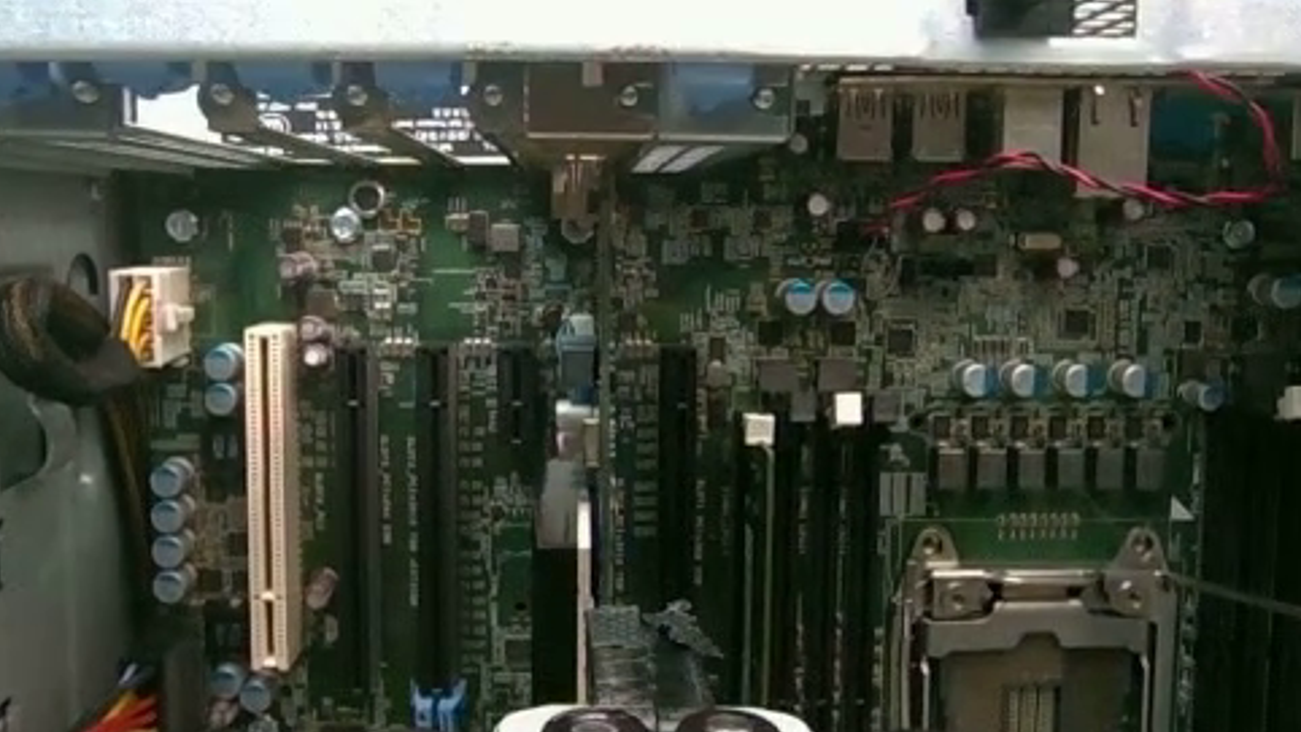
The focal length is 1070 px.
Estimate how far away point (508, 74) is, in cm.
16.1
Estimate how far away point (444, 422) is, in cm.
27.3
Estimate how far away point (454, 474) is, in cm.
27.5
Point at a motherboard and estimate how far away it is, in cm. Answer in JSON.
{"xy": [854, 395], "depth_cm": 25.8}
